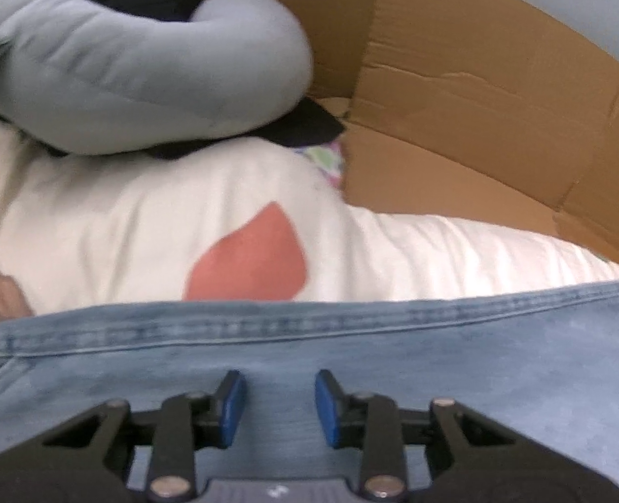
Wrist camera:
Camera-to-spot at x=186, y=472 range? No need to be exact. Use a full sentence. From where the picture was taken, the spot at x=186, y=472 is about 6cm away.
Tell me the distance from the viewpoint to the spot at x=429, y=494. No need to be exact. Use a full sentence. The camera sees the spot at x=429, y=494 at a depth of 5cm.
Estimate the real-world distance between the spot at x=462, y=454 and the spot at x=186, y=472. No need to be exact. Use a full sentence. The actual distance between the spot at x=462, y=454 and the spot at x=186, y=472 is close to 6cm.
